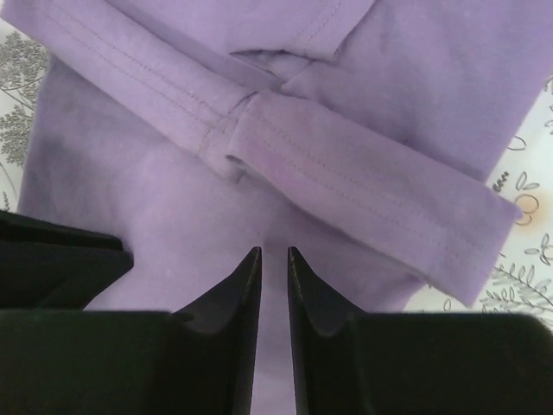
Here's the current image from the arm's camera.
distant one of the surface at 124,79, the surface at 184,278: the surface at 184,278
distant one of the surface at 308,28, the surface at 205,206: the surface at 205,206
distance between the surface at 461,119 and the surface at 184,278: 153mm
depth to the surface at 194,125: 143mm
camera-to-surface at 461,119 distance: 131mm
